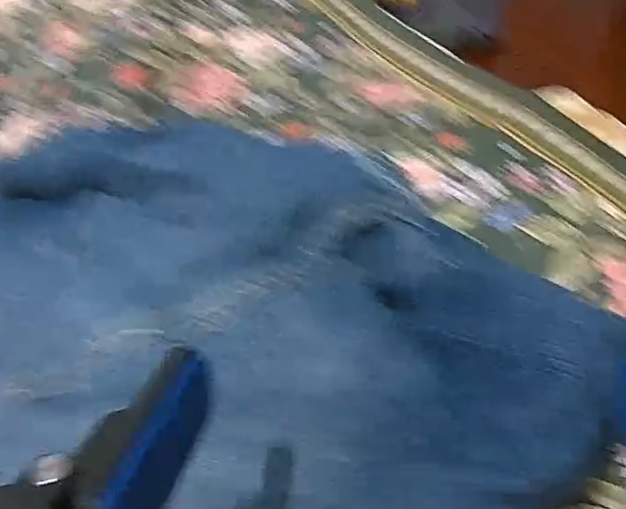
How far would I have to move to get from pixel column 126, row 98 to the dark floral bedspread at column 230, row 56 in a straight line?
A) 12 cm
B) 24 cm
A
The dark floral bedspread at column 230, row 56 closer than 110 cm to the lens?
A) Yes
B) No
A
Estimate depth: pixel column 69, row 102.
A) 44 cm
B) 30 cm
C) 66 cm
A
